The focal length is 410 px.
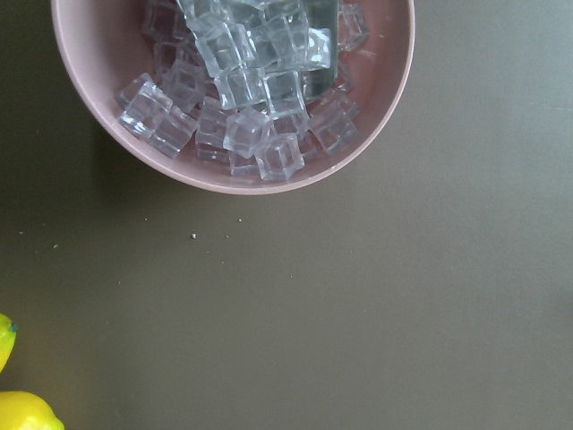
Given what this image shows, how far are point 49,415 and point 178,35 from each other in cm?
26.7

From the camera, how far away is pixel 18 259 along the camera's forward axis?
29.6 cm

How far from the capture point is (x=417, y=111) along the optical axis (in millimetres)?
355

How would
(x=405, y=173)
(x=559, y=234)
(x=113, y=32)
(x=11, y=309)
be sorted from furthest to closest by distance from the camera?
(x=559, y=234) → (x=405, y=173) → (x=11, y=309) → (x=113, y=32)

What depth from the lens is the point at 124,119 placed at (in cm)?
23.9

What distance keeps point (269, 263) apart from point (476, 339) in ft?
0.666

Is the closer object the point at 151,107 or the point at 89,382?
the point at 151,107

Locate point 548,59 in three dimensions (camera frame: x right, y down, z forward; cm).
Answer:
(24.0, -14.2, 38.0)

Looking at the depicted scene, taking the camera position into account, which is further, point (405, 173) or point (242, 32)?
point (405, 173)

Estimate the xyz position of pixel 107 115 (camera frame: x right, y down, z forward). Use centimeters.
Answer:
(-9.8, -5.4, 22.5)

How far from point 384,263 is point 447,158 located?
10.8 cm

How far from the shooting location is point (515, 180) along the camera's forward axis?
376mm

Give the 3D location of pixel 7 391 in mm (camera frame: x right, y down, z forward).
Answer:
(-202, 128, 296)

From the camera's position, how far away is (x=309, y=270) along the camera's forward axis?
340mm

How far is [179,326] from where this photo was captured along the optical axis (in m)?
0.320

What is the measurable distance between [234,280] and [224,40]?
17.7 centimetres

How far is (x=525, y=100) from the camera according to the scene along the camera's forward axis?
0.376m

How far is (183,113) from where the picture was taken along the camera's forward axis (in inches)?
10.35

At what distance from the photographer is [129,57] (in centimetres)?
27.9

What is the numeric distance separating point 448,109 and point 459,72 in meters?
0.035

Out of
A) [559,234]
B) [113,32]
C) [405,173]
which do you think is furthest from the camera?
[559,234]

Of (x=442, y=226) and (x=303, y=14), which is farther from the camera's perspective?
(x=442, y=226)

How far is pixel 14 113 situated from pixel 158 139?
0.124m
